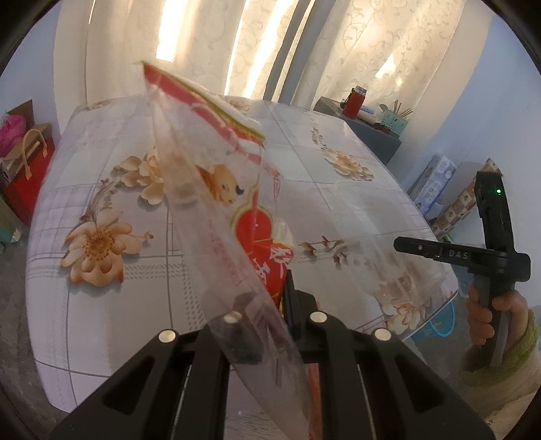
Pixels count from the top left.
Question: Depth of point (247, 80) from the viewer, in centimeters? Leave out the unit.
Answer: 85.3

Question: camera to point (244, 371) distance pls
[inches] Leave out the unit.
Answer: 2.2

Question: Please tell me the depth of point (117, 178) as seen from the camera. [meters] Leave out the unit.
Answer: 0.184

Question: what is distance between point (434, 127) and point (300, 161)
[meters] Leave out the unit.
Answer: 1.231

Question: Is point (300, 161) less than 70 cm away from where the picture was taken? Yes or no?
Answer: yes

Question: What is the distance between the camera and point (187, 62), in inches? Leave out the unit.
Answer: 25.8

